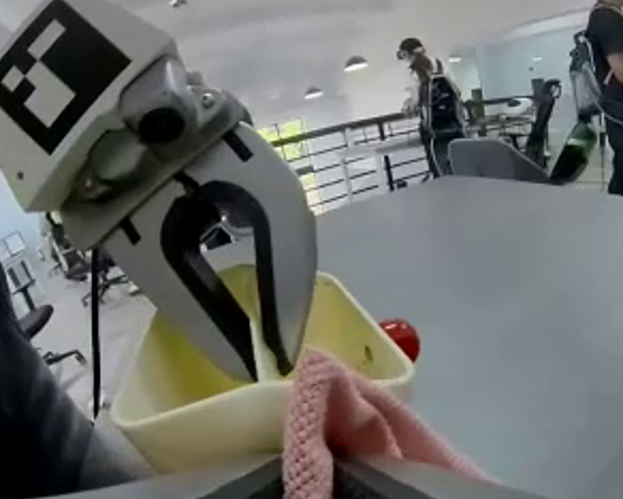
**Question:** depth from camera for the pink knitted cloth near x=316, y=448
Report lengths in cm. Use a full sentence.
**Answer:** In camera coordinates, the pink knitted cloth near x=316, y=448 has a depth of 7.9 centimeters.

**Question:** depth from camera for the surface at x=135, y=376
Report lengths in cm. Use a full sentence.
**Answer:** In camera coordinates, the surface at x=135, y=376 has a depth of 11.5 centimeters.

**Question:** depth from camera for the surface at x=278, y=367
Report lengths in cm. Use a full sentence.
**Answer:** In camera coordinates, the surface at x=278, y=367 has a depth of 13.3 centimeters.

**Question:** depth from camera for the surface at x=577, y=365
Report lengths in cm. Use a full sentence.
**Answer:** In camera coordinates, the surface at x=577, y=365 has a depth of 16.8 centimeters.

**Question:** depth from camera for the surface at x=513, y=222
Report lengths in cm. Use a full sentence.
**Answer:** In camera coordinates, the surface at x=513, y=222 has a depth of 43.6 centimeters.

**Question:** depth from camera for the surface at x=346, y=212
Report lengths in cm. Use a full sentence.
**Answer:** In camera coordinates, the surface at x=346, y=212 has a depth of 74.2 centimeters.

